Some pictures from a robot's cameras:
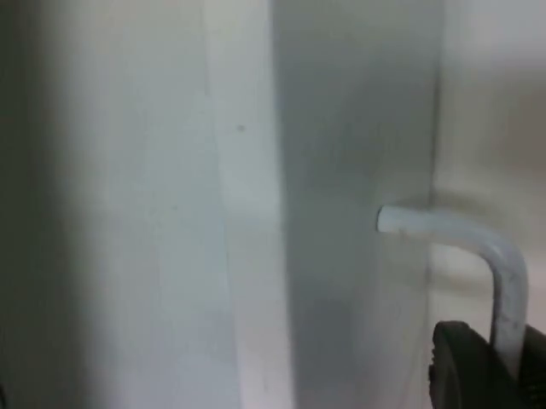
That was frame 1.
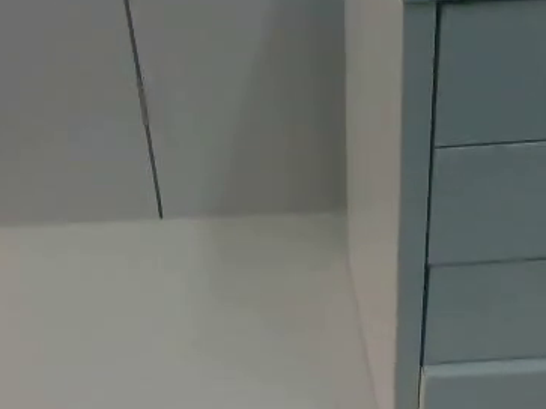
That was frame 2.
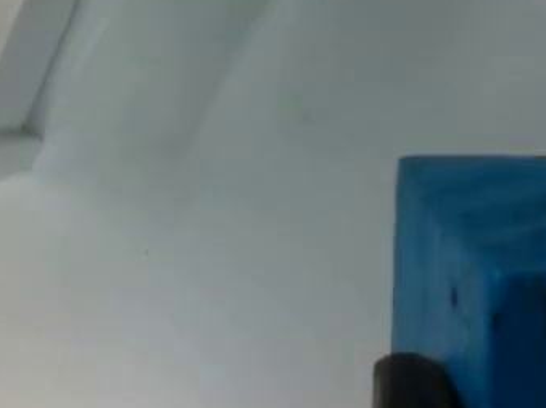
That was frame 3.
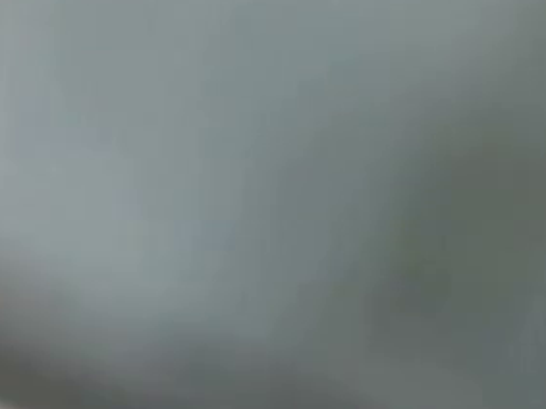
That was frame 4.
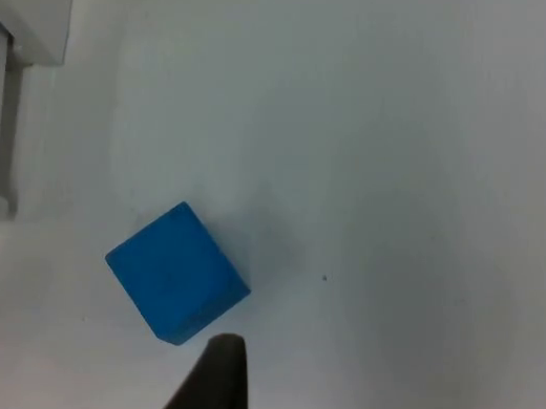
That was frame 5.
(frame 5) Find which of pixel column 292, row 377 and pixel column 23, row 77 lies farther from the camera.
Pixel column 23, row 77
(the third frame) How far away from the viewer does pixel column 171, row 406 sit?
Roughly 29.6 cm
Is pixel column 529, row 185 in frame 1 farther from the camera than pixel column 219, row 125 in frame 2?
Nope
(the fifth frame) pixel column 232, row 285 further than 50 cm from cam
Nope
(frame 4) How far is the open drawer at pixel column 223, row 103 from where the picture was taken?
Roughly 28.5 cm
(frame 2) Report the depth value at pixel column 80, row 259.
Roughly 82.0 cm
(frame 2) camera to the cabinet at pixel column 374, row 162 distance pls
Roughly 56.0 cm
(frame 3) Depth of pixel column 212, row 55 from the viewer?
Roughly 29.6 cm
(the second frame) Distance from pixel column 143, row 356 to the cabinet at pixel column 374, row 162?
Roughly 26.0 cm
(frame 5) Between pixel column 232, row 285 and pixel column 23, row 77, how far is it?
Roughly 20.4 cm
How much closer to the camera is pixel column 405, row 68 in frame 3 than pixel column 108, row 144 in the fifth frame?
8.4 cm
